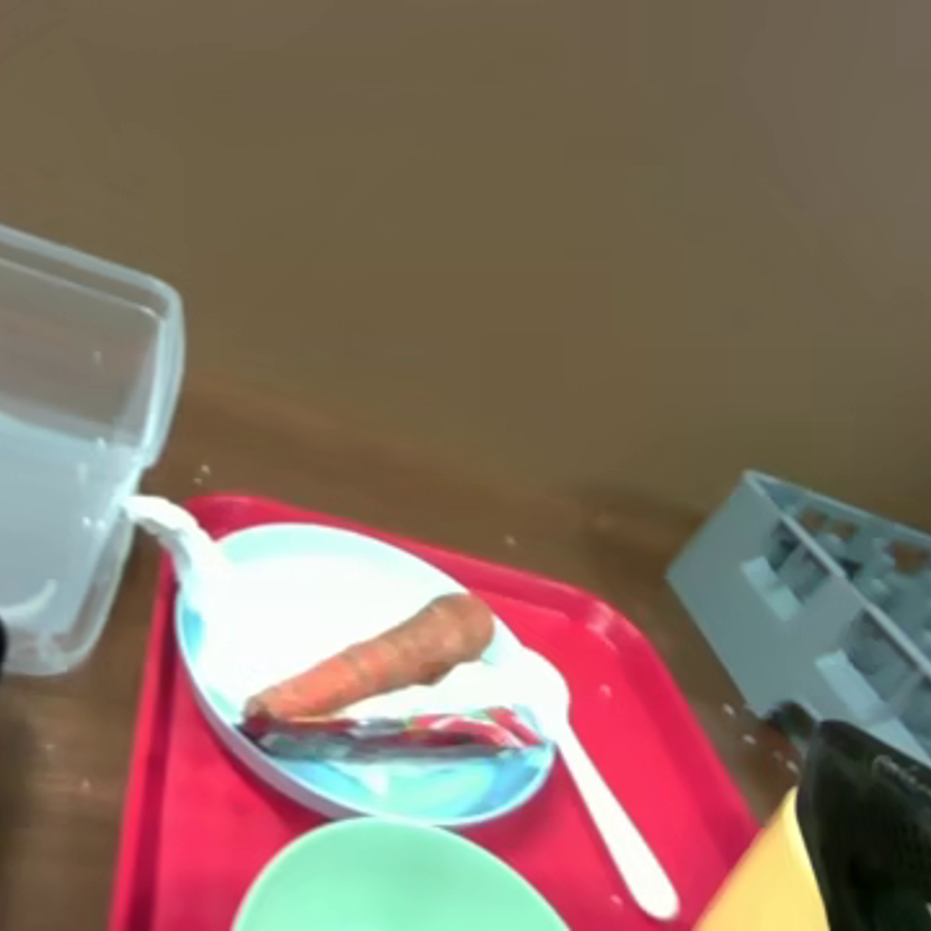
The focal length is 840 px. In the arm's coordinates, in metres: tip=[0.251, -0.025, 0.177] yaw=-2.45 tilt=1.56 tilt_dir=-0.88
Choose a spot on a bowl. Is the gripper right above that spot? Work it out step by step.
Bowl: at (399, 883)
Where the gripper would land: below the image
Error right in the image: about 0.070 m
Error up in the image: about 0.115 m
Image right, in the arm's axes = (cos(yaw), sin(yaw)) = (cos(-2.45), sin(-2.45)) = (-0.770, -0.638)
Image up, in the arm's axes = (-sin(yaw), cos(yaw)) = (0.638, -0.770)
Move = error right * image right + error up * image up = 0.070 * (-0.770, -0.638) + 0.115 * (0.638, -0.770) = (0.019, -0.133) m
New position = tip + move = (0.251, -0.025) + (0.019, -0.133) = (0.270, -0.158) m
Length of the move = sqrt(0.019^2 + (-0.133)^2) = 0.134 m
Lined up (within 0.02 m)? 0.134 >= 0.02, so no
